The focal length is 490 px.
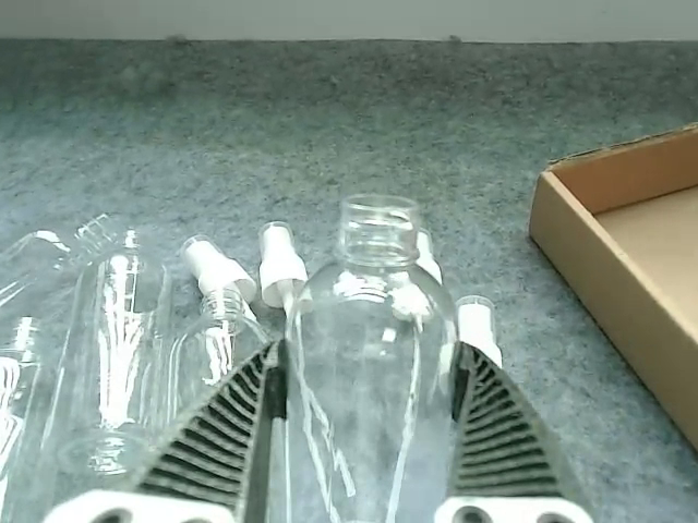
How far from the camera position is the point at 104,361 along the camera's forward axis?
0.225 metres

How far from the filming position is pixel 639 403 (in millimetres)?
194

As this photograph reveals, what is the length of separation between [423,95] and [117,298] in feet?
0.796

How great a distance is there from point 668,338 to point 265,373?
14.6 cm

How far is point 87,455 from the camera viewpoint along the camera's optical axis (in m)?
0.196

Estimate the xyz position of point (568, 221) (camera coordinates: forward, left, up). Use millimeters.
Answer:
(217, -91, 18)

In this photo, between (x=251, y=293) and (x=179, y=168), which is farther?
(x=179, y=168)

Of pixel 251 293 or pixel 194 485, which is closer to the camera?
pixel 194 485

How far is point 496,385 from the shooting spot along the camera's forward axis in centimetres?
10.7

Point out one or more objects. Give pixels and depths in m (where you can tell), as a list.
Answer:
- box wall [611, 272]: 0.198 m
- clear bottle [376, 327]

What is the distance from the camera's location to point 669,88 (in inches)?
13.29

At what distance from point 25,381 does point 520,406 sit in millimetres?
220

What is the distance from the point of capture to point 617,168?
9.59 inches

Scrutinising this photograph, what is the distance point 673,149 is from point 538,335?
0.400 ft

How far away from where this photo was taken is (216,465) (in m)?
0.085

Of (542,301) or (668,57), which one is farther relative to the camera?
(668,57)

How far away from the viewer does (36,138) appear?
0.354 meters

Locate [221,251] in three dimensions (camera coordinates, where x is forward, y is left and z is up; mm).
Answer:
(264, 75, 6)
